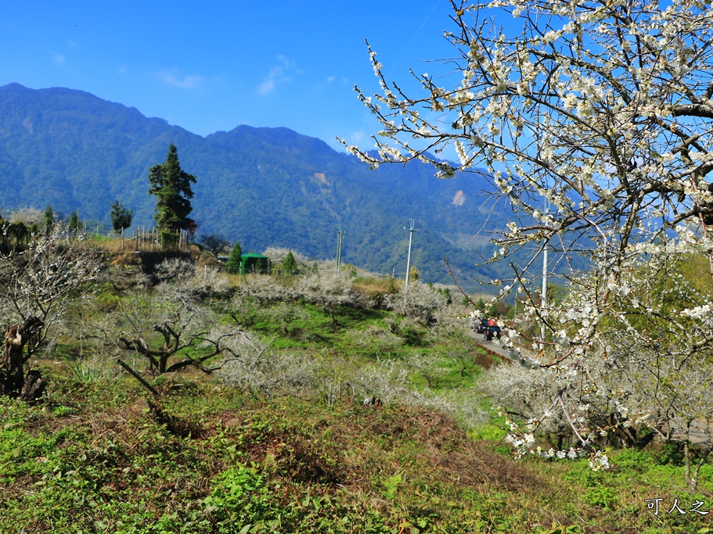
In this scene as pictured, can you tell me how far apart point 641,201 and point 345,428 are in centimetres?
686

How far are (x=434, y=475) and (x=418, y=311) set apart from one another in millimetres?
19486

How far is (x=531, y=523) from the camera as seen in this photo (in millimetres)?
4746

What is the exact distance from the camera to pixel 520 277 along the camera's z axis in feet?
6.65

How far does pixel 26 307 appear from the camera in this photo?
909 centimetres

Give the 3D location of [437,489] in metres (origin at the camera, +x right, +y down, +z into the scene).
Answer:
(1.07, 2.93, 5.63)

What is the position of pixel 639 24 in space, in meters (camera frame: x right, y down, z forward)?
(1.71, -1.46, 2.56)

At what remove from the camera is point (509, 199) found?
8.13 feet

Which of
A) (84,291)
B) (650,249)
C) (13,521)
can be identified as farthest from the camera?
(84,291)

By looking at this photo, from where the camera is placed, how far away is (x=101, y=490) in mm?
4188

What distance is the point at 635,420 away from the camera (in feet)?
8.94

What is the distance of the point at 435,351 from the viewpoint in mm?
19811

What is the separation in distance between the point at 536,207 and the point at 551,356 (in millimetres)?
864

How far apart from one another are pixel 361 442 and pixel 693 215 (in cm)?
633

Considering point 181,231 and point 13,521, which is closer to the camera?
point 13,521

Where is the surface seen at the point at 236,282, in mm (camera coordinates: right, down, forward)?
(-6703, 888, 24154)

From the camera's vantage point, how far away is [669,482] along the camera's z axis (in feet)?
22.9

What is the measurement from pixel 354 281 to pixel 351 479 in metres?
23.4

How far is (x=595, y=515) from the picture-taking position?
18.6 ft

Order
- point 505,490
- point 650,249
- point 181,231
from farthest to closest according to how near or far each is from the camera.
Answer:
point 181,231, point 505,490, point 650,249

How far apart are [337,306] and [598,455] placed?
22.5m

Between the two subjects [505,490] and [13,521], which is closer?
[13,521]
